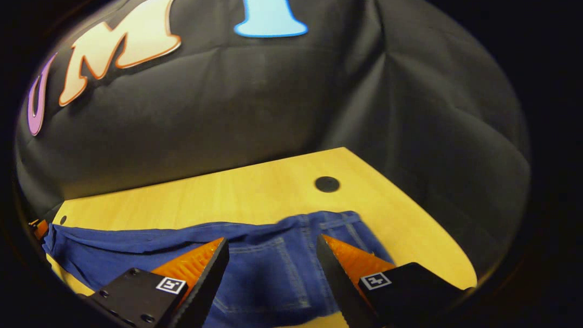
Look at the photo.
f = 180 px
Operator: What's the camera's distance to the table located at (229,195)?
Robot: Its depth is about 13.2 in.
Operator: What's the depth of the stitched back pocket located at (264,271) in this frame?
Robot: The depth is 6.7 in.
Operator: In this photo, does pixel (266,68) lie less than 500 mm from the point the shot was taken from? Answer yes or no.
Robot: Yes
